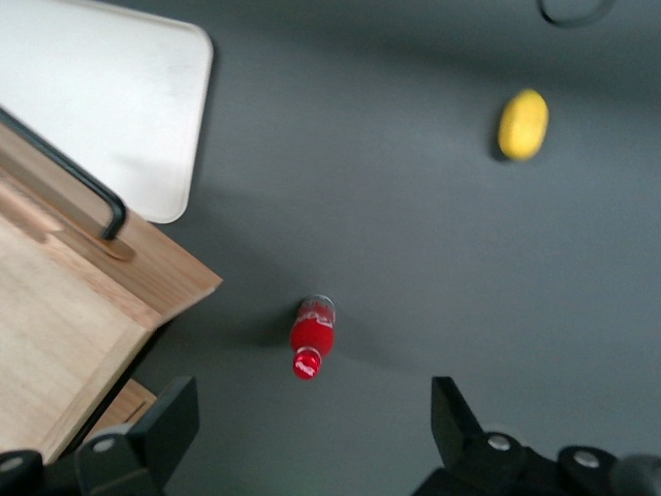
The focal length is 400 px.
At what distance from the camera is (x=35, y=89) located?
54.6cm

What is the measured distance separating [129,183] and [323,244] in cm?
29.1

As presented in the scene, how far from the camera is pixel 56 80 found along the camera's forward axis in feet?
1.787

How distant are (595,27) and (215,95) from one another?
20.79 inches

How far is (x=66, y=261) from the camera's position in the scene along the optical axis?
0.863 ft

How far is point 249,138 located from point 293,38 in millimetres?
148

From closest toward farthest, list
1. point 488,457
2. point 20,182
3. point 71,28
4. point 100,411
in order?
point 488,457, point 20,182, point 100,411, point 71,28

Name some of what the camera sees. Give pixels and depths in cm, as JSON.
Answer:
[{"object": "drawer", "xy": [62, 310], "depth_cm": 32.3}]

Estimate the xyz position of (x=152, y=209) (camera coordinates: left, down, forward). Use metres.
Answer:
(0.263, -0.057, 0.571)

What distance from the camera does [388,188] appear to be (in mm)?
568

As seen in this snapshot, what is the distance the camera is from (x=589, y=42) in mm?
540

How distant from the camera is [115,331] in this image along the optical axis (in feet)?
1.058

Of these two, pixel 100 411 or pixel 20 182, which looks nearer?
pixel 20 182

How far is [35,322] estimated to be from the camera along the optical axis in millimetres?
327

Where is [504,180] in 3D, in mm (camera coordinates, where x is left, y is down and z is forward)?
(-242, -98, 566)

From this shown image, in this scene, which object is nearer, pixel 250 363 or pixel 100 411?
pixel 100 411

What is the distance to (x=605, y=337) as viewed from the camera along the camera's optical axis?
23.63 inches

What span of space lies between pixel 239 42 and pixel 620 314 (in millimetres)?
681
